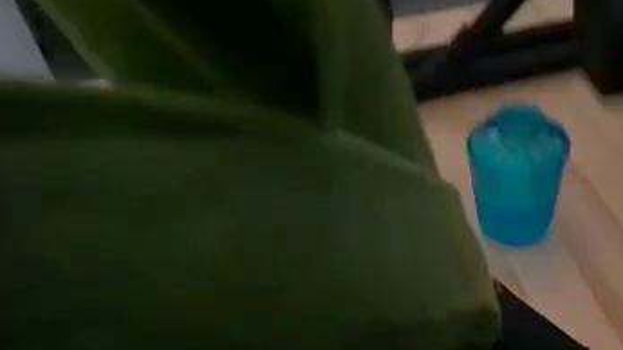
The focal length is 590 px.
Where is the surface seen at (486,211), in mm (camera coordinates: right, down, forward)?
(126, 27, 408)

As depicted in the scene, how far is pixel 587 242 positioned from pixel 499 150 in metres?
0.103

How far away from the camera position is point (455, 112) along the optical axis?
1.808ft

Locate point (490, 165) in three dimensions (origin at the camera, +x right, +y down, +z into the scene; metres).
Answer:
(0.119, -0.007, 0.377)

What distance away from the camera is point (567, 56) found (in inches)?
22.32

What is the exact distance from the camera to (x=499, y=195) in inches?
15.24

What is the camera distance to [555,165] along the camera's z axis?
36.5 cm

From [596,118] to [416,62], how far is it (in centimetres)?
18.7

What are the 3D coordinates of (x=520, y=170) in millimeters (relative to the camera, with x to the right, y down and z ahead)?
(136, -3, 365)

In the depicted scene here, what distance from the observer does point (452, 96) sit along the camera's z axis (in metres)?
0.571

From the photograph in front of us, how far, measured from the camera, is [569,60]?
22.34 inches

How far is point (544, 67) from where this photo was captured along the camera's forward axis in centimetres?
57.0

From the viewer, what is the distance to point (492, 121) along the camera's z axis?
15.39 inches

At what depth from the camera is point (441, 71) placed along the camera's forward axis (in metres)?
0.561
